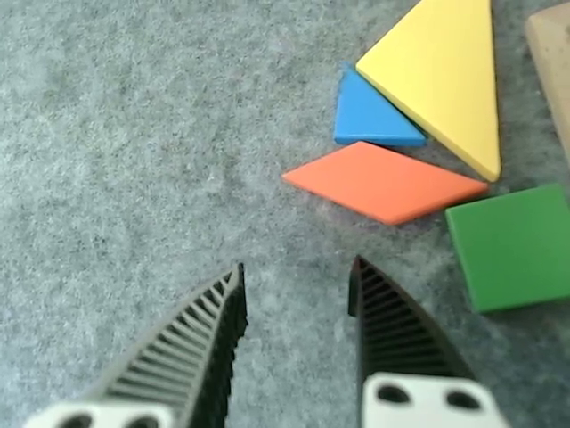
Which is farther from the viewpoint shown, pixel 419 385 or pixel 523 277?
pixel 523 277

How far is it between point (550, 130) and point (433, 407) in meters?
0.11

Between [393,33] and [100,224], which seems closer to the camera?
[393,33]

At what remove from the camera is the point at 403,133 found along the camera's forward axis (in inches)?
5.55

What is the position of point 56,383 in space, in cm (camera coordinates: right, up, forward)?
(-9.8, -7.6, 18.0)

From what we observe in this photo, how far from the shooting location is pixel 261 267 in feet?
0.52

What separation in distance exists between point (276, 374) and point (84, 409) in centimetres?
9.0

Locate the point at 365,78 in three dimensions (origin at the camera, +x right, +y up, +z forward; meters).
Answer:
(0.032, 0.049, 0.148)

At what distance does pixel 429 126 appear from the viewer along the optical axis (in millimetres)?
138

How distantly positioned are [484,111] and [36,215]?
0.664ft

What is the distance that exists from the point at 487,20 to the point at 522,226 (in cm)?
7.1

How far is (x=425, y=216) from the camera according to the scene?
5.57 inches

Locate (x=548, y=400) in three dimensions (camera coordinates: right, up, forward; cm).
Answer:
(8.2, -5.8, 12.2)

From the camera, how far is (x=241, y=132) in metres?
0.17

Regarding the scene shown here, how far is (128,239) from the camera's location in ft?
0.60

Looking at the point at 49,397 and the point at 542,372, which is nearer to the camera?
the point at 542,372

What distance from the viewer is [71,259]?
0.622 ft

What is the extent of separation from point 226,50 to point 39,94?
109 millimetres

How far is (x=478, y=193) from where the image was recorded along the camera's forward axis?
0.426ft

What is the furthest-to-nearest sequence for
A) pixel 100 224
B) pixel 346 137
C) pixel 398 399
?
pixel 100 224 > pixel 346 137 > pixel 398 399

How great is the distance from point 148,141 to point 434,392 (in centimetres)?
15.9

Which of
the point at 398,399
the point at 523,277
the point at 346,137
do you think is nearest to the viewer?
the point at 398,399

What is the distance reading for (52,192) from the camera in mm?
201
